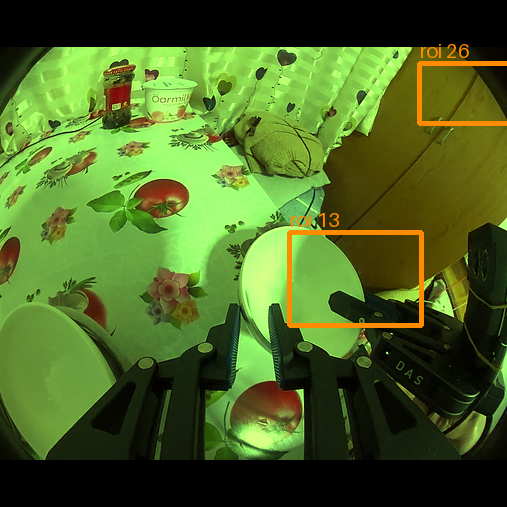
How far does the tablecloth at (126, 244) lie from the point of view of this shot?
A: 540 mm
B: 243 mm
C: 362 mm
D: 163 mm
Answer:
D: 163 mm
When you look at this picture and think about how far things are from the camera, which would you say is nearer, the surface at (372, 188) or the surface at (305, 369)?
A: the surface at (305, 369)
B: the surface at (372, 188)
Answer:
A: the surface at (305, 369)
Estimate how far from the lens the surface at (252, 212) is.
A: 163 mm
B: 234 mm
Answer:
B: 234 mm
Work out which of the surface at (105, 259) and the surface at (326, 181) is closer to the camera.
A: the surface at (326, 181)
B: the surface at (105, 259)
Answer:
B: the surface at (105, 259)
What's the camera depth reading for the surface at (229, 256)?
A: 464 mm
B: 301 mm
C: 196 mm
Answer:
C: 196 mm
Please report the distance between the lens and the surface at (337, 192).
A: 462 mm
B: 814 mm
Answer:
B: 814 mm
